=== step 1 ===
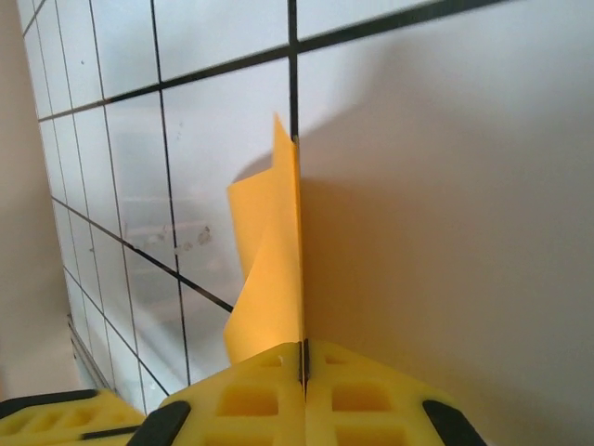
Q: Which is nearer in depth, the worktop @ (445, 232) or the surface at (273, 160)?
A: The worktop @ (445, 232) is closer to the camera.
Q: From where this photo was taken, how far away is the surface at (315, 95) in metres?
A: It's 0.105 metres away.
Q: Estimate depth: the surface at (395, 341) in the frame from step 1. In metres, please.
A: 0.098 metres from the camera.
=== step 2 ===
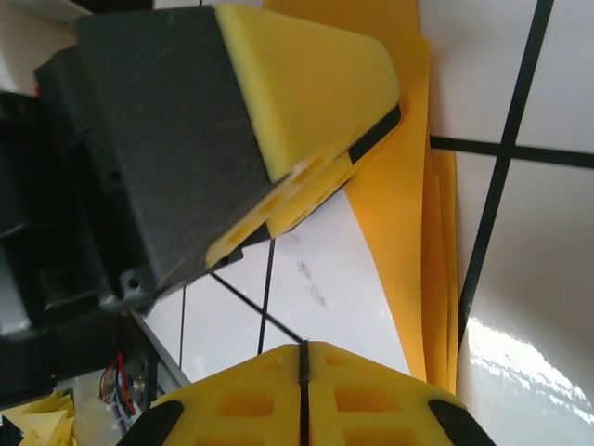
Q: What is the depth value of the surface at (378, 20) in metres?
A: Looks like 0.130 metres.
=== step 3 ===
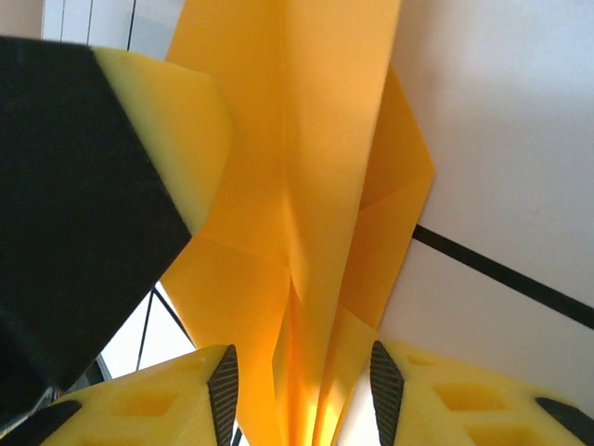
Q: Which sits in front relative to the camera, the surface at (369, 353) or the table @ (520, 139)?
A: The table @ (520, 139).
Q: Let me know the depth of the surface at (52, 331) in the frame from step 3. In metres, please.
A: Roughly 0.054 metres.
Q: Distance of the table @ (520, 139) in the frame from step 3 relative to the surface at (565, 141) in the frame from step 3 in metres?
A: 0.008 metres or so.
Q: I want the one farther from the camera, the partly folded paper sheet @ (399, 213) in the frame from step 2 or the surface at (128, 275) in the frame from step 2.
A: The partly folded paper sheet @ (399, 213) in the frame from step 2, by depth.
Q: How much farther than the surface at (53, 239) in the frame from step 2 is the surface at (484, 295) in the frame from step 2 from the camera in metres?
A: 0.023 metres more distance.
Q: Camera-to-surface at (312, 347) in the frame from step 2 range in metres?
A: 0.085 metres.
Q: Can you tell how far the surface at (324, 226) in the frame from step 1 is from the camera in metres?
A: I'd estimate 0.111 metres.
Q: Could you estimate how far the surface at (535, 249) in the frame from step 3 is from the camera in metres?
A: Close to 0.078 metres.
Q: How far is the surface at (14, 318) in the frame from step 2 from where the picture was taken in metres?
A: It's about 0.081 metres away.
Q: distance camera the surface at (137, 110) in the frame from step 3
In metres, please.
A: Close to 0.061 metres.
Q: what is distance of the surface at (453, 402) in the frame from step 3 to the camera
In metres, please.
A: Maybe 0.072 metres.
